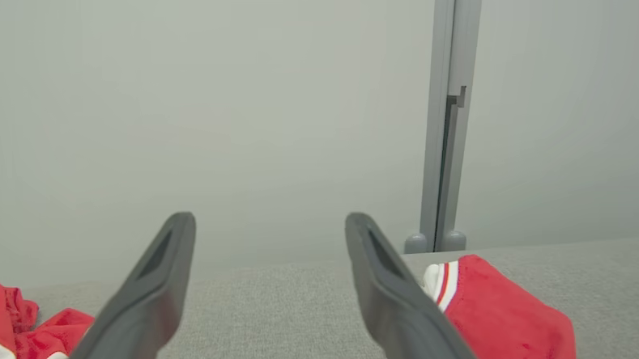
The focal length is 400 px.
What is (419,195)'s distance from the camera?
72.4 centimetres

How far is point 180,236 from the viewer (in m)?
0.09

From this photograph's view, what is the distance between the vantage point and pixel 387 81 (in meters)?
0.65

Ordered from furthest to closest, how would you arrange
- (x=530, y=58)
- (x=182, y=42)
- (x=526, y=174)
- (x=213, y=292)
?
1. (x=526, y=174)
2. (x=530, y=58)
3. (x=182, y=42)
4. (x=213, y=292)

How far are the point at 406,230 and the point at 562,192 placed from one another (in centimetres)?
28.6

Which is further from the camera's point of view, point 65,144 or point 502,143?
point 502,143

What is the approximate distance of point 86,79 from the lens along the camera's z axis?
601 millimetres

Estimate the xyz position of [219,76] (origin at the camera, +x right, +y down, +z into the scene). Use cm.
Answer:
(-15.8, -16.3, 62.2)

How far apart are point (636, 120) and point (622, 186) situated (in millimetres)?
121

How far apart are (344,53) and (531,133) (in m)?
0.35

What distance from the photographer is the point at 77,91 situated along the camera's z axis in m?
0.60

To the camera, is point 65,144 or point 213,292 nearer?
point 213,292

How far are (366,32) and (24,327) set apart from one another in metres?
0.57

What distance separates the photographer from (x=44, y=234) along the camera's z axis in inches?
26.71

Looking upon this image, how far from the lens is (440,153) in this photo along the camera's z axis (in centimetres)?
70.6

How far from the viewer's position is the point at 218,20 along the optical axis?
0.60 metres

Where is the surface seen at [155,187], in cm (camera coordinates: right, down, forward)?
(-28.7, 1.4, 67.0)

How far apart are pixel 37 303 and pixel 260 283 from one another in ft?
0.77

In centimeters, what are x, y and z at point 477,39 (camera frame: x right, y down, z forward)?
(24.3, -21.7, 64.5)

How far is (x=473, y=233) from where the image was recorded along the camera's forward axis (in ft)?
2.49

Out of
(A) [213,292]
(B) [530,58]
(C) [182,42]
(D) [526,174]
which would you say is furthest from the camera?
(D) [526,174]

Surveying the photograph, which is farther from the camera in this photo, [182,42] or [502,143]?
[502,143]

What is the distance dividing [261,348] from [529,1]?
63.6 cm
